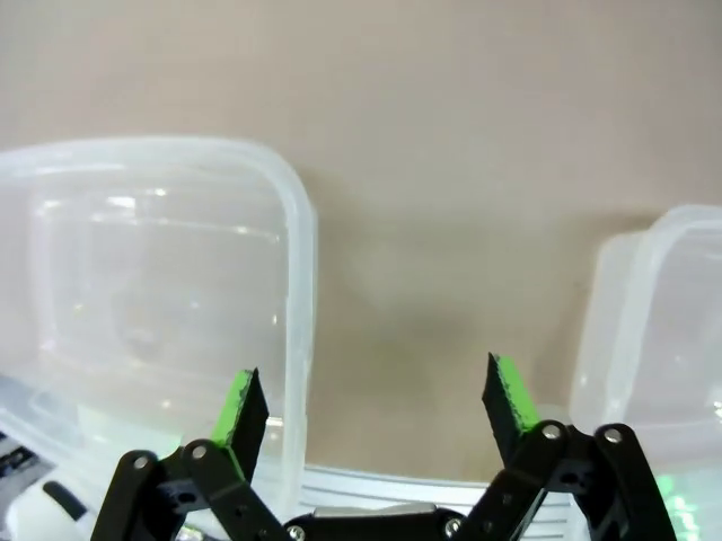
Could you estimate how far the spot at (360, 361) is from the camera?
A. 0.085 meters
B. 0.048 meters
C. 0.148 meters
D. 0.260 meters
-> D
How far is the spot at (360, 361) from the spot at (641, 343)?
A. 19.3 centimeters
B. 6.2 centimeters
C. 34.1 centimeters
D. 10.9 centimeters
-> A
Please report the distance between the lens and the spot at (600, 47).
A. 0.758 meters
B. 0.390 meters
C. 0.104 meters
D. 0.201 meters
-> D
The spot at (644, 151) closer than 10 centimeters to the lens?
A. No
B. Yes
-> A
